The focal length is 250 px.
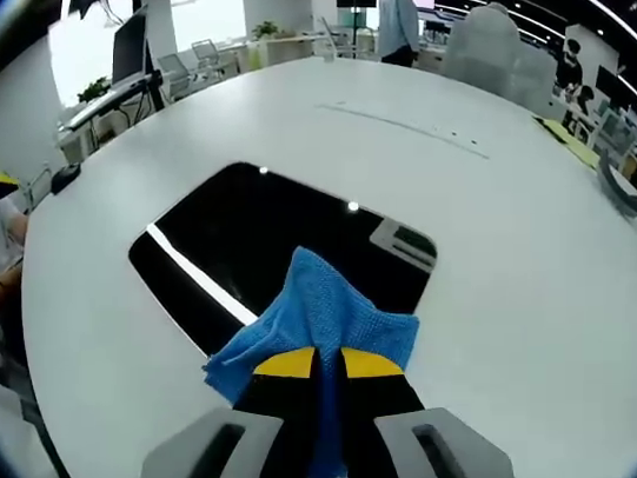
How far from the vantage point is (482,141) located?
1.077 ft

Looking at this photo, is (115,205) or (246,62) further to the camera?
(246,62)

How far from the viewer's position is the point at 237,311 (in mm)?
157

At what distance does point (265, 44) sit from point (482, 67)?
3717 mm

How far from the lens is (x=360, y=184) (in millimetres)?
248

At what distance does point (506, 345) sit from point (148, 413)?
0.256 metres

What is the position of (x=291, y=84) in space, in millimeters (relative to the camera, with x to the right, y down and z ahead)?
(-67, -394, 541)

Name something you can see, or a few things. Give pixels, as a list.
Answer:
- mirror (278,251)

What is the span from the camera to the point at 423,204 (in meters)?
0.227

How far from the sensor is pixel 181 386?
0.403ft

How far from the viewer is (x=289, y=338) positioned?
0.119 meters

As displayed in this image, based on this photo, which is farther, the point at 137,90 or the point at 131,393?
the point at 137,90

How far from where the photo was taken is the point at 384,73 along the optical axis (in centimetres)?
63.3

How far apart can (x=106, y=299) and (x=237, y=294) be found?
0.139 m

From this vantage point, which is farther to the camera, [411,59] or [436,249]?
[411,59]

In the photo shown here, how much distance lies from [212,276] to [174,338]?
57mm

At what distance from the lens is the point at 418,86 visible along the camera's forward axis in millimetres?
543

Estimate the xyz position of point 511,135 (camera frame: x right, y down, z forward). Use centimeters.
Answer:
(40.2, -21.3, 36.6)
